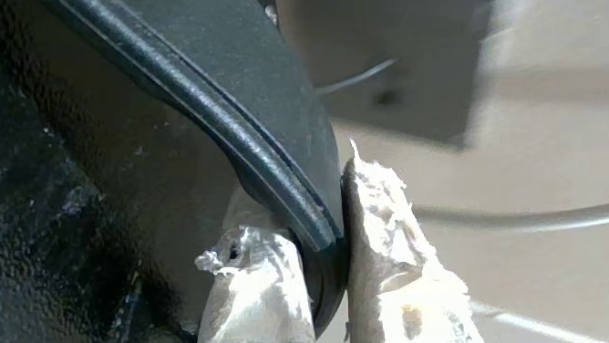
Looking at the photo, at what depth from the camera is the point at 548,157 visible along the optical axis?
0.32 m

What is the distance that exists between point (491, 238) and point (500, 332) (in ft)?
0.44

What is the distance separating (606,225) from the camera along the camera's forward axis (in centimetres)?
35.8

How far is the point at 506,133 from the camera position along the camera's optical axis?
320mm

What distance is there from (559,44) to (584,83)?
0.085 feet

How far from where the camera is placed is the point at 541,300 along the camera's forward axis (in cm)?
46.2

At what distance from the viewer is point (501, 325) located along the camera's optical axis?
505mm

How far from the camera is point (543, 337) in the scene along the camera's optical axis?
496 mm

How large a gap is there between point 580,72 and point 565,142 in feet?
0.17

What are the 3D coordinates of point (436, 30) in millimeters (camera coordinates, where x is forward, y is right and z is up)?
(279, 60, 64)

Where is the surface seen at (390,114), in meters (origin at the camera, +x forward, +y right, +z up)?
(0.337, 0.048, 0.031)

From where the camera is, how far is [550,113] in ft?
0.98

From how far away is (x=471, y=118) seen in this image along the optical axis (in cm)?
32.0

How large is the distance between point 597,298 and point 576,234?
0.294 feet

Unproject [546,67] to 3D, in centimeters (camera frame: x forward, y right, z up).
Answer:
(27.6, 10.9, 4.6)

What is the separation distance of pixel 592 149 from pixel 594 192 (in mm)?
39

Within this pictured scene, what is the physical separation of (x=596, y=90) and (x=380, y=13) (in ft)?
0.34

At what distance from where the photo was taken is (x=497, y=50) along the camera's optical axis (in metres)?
0.28
